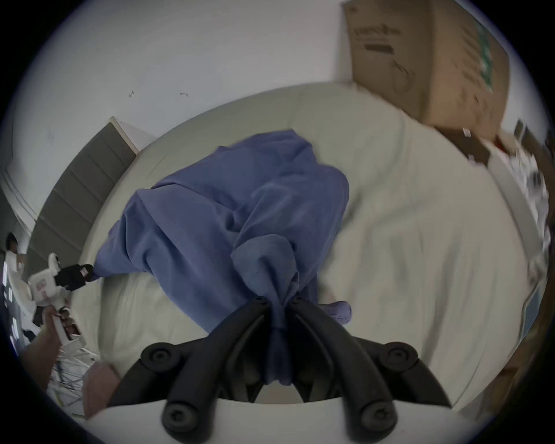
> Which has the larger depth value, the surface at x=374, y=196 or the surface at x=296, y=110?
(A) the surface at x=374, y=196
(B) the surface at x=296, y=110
B
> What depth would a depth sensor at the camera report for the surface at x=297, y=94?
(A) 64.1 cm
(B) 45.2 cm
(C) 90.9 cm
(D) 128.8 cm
B
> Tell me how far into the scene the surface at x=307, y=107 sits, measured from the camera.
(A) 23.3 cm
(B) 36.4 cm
B
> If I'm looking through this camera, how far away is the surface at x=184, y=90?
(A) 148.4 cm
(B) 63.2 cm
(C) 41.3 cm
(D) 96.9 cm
B
